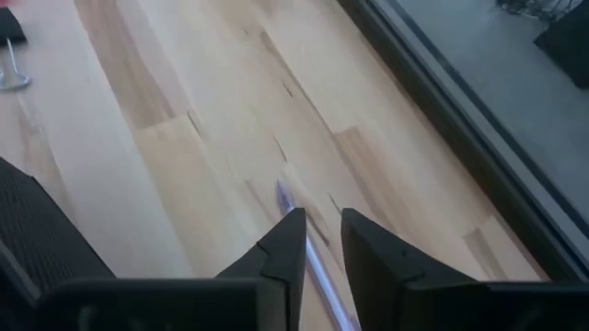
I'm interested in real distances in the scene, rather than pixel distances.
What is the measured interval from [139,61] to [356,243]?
200 mm

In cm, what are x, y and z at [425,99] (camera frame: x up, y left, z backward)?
(5.9, -11.2, -25.8)

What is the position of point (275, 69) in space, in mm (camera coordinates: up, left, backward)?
(78, 16, -237)

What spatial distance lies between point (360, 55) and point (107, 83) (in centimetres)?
20.2

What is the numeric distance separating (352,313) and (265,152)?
0.375 ft

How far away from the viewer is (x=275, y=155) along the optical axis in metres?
0.20

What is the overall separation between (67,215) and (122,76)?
0.315 ft

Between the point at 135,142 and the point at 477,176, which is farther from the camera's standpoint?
the point at 477,176

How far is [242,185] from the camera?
19.1 cm

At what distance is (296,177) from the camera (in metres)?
0.20

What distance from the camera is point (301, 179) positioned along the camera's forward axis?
0.666 ft

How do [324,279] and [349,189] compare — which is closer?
[324,279]

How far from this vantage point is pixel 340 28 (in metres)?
0.28

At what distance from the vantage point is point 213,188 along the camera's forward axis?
0.18 metres

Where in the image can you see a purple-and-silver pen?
(308, 244)

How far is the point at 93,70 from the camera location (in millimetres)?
196

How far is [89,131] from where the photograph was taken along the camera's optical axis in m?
0.18

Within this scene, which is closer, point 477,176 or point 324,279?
point 324,279
